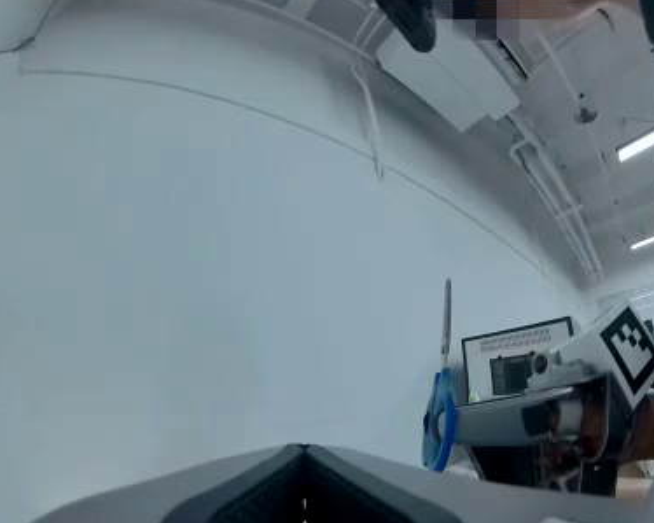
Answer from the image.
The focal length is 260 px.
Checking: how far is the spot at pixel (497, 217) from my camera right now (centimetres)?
roughly 212.8 cm
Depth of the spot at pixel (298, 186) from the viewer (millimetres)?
roughly 965 mm
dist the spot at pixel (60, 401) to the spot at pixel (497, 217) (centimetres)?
roughly 278.5 cm
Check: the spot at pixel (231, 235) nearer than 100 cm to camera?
yep
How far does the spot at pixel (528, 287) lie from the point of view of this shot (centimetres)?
roughly 204.5 cm
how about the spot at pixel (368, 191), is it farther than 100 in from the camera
nope
